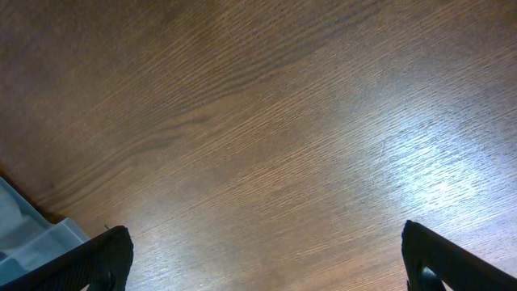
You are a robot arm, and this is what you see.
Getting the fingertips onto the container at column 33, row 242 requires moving 26.6 cm left, 16.3 cm down and 15.9 cm forward.
